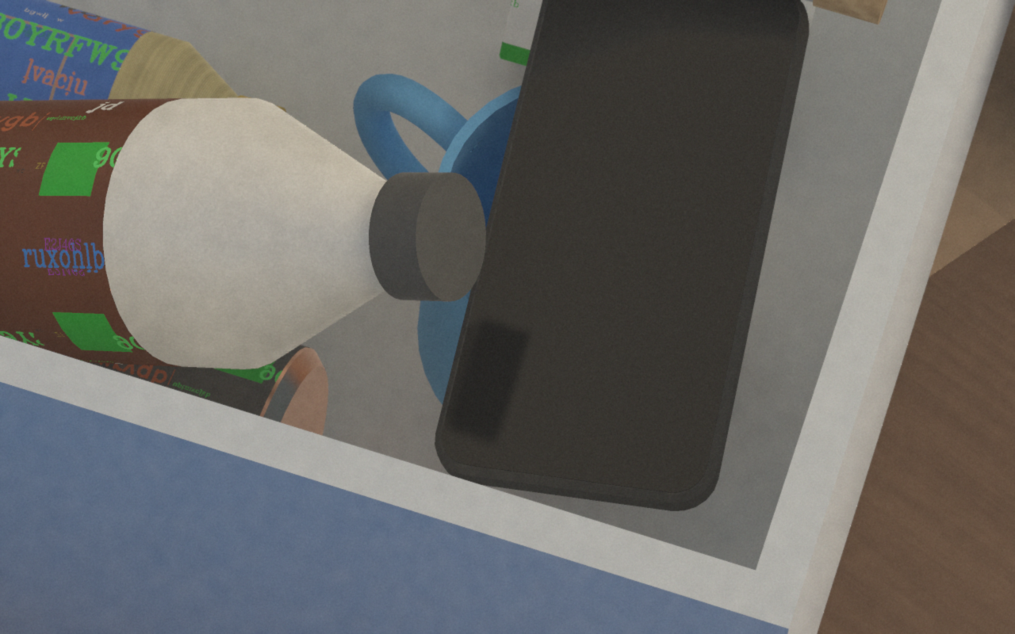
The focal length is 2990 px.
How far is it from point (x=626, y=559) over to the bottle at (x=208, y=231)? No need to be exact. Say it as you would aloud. fourteen centimetres
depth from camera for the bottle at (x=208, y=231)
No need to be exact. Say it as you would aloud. seventy centimetres
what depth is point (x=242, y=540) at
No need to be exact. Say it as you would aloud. sixty-eight centimetres
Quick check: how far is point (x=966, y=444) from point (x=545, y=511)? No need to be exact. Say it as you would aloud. twenty-eight centimetres
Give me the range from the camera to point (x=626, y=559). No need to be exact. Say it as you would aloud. sixty-three centimetres
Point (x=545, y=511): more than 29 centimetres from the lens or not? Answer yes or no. yes
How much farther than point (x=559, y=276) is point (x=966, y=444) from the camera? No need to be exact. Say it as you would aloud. fifteen centimetres
